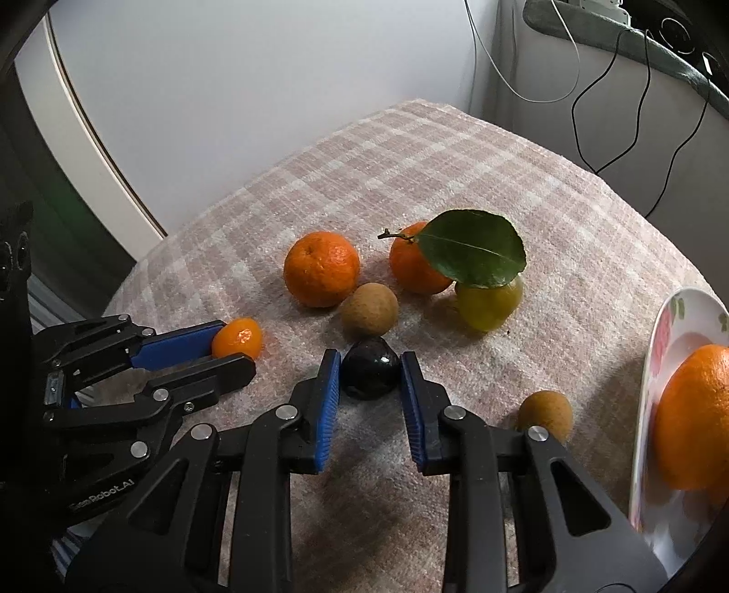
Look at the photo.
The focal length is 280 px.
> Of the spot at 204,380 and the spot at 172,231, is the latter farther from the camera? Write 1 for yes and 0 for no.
1
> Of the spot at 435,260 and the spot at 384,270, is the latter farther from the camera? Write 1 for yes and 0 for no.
1
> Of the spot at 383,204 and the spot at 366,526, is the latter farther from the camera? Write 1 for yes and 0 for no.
0
